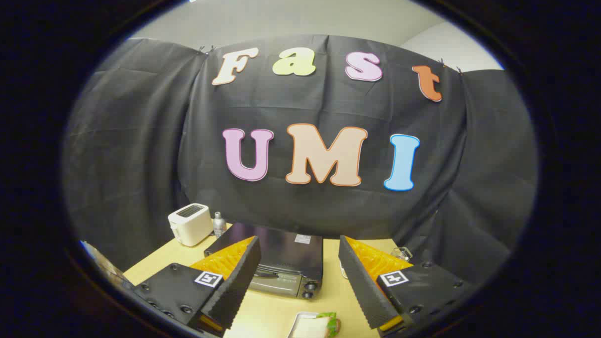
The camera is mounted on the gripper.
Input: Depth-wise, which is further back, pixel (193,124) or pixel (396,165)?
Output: Looks like pixel (193,124).
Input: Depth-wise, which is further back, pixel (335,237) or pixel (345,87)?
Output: Looks like pixel (335,237).
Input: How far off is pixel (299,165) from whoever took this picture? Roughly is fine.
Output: About 754 mm from the camera.
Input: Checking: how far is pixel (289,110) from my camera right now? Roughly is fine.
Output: Pixel (289,110) sits about 720 mm away.
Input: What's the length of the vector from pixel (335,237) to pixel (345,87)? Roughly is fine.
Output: Estimated: 868 mm.
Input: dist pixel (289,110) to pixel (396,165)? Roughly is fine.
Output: Straight line: 584 mm.
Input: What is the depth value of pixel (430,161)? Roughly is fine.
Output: The camera is 634 mm from pixel (430,161).
